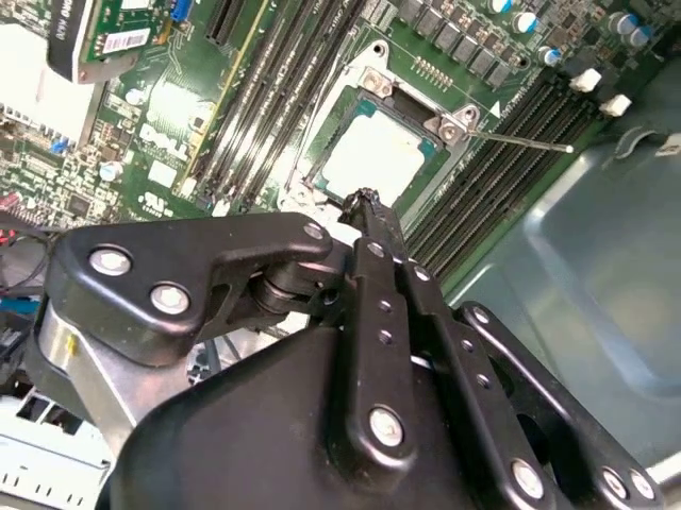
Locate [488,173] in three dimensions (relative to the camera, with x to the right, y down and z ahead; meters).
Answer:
(0.081, -0.042, 0.228)

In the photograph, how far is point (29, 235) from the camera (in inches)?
9.90

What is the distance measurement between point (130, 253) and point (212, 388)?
0.029 meters

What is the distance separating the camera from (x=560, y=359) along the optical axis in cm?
17.7

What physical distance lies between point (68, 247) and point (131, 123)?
0.586 ft

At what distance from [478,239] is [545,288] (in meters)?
0.055

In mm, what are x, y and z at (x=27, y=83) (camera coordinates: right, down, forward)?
(-152, -82, 203)

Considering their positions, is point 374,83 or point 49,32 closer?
point 49,32

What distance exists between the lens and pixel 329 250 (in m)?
0.118

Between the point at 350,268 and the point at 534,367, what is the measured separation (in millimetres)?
56

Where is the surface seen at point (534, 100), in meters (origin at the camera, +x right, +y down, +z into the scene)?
(0.097, -0.075, 0.208)

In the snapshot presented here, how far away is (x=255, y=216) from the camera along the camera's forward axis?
110mm

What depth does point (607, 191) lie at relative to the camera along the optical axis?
20.4 cm

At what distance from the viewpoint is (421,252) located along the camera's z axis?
0.255 metres

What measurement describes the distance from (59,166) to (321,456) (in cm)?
24.5

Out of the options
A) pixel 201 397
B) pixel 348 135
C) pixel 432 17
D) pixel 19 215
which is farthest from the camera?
pixel 19 215

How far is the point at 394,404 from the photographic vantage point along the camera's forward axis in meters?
0.069

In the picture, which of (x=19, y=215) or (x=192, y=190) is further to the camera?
(x=19, y=215)

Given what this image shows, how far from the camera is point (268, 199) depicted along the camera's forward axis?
24.2cm

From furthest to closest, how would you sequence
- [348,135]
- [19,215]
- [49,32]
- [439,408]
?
[19,215]
[348,135]
[49,32]
[439,408]

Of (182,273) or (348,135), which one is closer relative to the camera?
(182,273)

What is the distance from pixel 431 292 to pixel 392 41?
0.440 ft

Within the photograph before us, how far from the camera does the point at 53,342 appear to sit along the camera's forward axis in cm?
7.5
